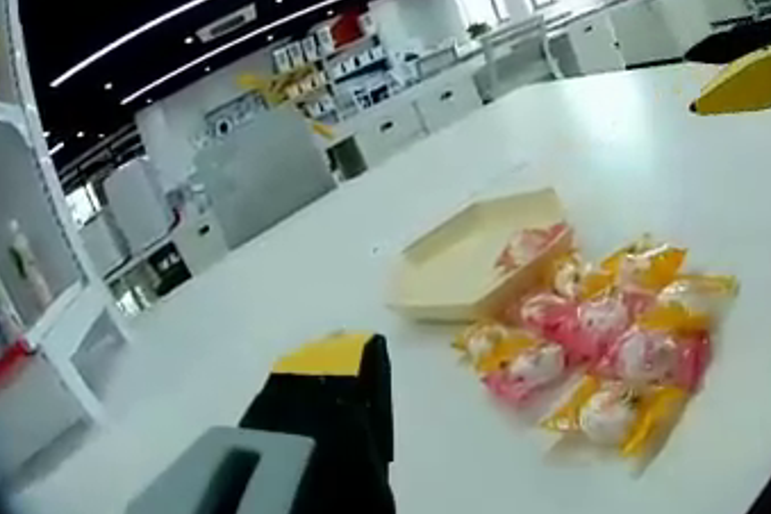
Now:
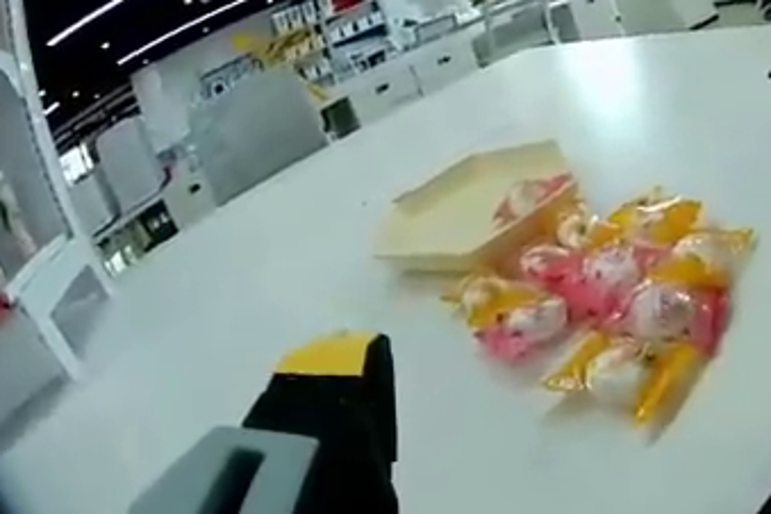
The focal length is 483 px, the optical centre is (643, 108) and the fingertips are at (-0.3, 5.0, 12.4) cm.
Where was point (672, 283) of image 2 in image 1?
[657, 329]
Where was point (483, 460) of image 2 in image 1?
[490, 493]
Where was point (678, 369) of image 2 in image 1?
[662, 409]
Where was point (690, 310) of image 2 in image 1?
[673, 355]
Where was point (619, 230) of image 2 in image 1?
[611, 277]
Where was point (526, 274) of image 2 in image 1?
[526, 322]
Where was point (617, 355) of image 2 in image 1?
[607, 397]
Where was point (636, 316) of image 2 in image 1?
[624, 361]
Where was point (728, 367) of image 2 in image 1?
[709, 404]
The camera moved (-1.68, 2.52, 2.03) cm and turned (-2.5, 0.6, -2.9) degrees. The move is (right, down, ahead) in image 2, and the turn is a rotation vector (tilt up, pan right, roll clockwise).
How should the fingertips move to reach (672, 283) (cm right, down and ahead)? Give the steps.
Match in image 1: (657, 329)
Lens distortion: large, but it has little effect on this depth
With the camera's turn undone = (657, 329) rotated by (2.5, -0.6, 2.9) degrees = (641, 304)
Disparity in x = 641 - 672 = -31 px
Pixels from centre = 641 - 643 = -2 px
Depth = (focal length × move right - pixels from centre × move ahead) / disparity = (483 × (-1.68) - (-2) × 2.03) / (-31) = (-811.44 - (-4.06)) / (-31) = -807.38 / (-31) = 26.0 cm
Right of the camera ≈ 1.6 cm
Down from the camera ≈ 9.9 cm
From the fingertips = (right, down, depth) - fingertips = (1.6, 9.9, 26.0) - (-0.3, 5.0, 12.4) = (1.9, 4.9, 13.6) cm
Between the fingers? no
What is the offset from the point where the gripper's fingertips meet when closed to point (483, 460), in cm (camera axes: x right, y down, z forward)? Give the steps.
Match in image 1: (490, 493)
Lens distortion: too large to triangulate
Depth ≈ 18.3 cm
Right of the camera ≈ -8.0 cm
Down from the camera ≈ 17.5 cm
From the fingertips = (right, down, depth) - fingertips = (-8.0, 17.5, 18.3) - (-0.3, 5.0, 12.4) = (-7.7, 12.5, 5.9) cm
Between the fingers? no
